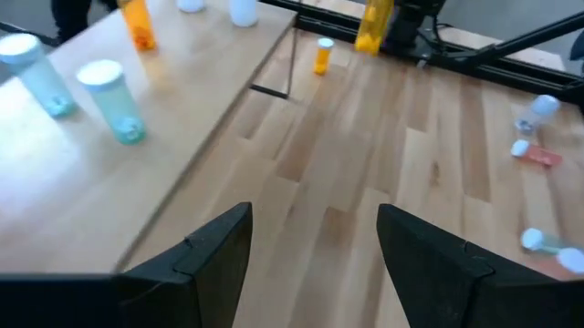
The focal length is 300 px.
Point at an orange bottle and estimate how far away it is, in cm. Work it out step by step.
Position in the image: (147, 41)
Endpoints: (127, 26), (149, 20)
Apparent span = √((149 - 127)² + (26 - 20)²) = 23 px
Actual span ≈ 2.2 cm
Depth = focal length × actual span / apparent span = 300 × 2.2 / 23 = 28.7 cm
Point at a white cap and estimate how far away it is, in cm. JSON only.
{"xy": [21, 49], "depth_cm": 20.4}
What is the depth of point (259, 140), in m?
0.444
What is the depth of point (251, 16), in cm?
35.4
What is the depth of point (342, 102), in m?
0.509
